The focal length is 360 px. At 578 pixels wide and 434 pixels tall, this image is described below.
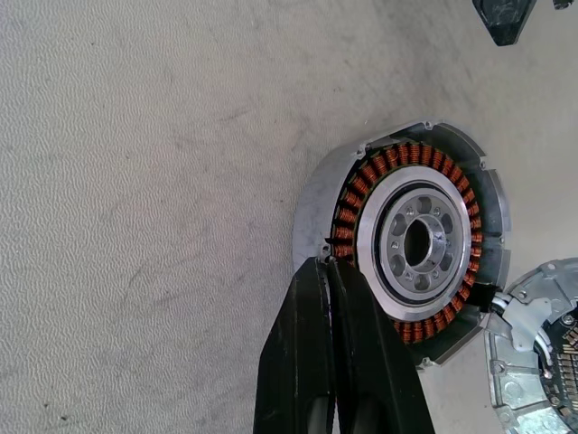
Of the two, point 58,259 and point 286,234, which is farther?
point 286,234

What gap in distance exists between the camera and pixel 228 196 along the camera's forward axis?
4.74 inches

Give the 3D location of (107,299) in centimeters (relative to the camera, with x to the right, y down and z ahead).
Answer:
(-5.1, 2.4, 10.3)

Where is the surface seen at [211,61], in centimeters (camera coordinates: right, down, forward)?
(-2.4, -5.1, 11.8)

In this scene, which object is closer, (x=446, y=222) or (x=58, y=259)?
(x=58, y=259)

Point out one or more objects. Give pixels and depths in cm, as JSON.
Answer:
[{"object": "motor housing", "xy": [411, 242], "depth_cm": 12.7}]

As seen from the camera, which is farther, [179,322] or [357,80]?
[357,80]

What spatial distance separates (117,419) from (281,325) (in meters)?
0.070

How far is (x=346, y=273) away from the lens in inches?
3.46

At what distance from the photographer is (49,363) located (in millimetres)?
96

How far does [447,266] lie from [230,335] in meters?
0.082

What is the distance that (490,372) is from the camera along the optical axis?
126mm

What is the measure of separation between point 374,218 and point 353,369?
6.1cm

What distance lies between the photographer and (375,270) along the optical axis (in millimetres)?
115

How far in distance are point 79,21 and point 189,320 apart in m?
0.095

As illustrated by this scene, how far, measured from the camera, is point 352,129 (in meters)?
0.145

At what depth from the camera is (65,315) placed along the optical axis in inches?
3.85

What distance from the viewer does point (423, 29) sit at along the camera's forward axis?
0.165 meters
